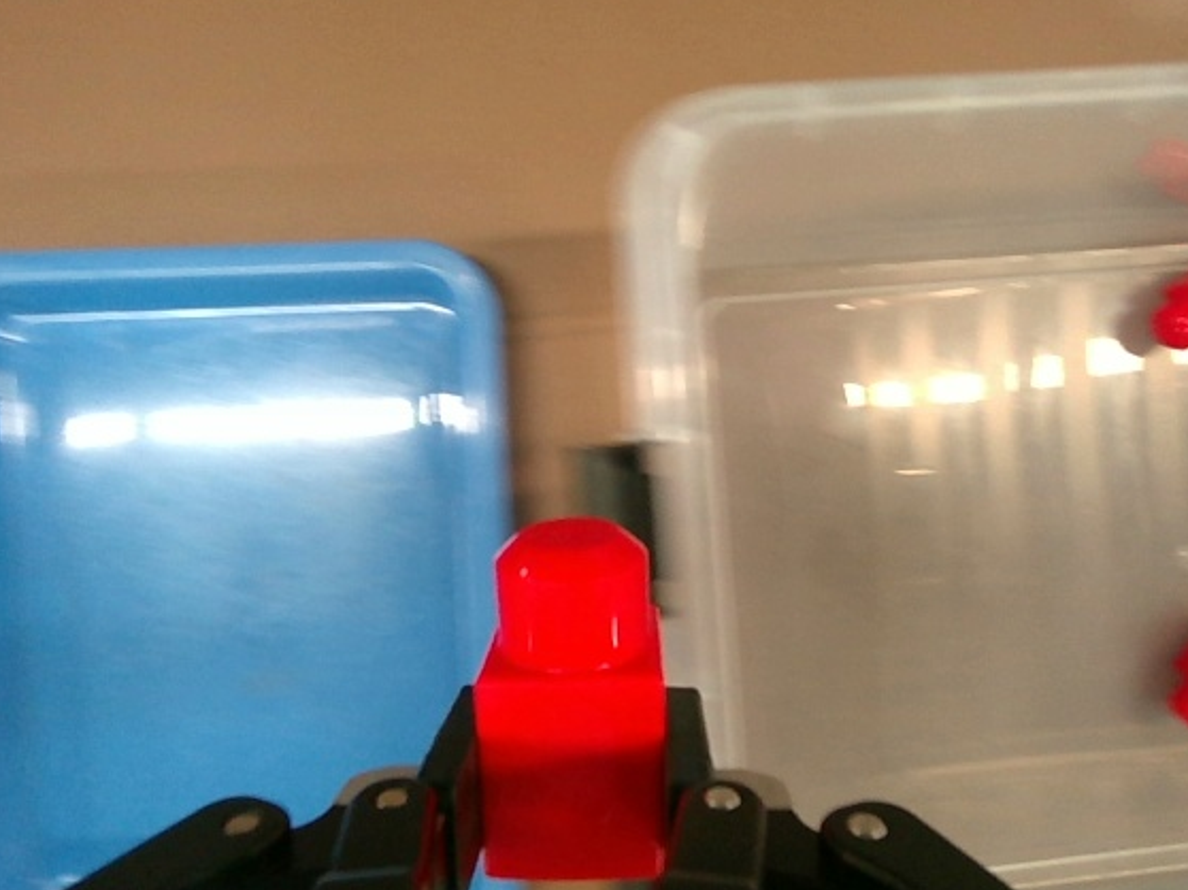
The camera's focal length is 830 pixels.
foreground pick, the red block at pixel <571, 680> vs the blue tray at pixel <226, 499>	red block
the red block at pixel <571, 680> physical width (centimeters)	3.0
the red block at pixel <571, 680> tip-to-tip length (centimeters)	5.9
the blue tray at pixel <226, 499>–the red block at pixel <571, 680> distance (centimeters)	32.5
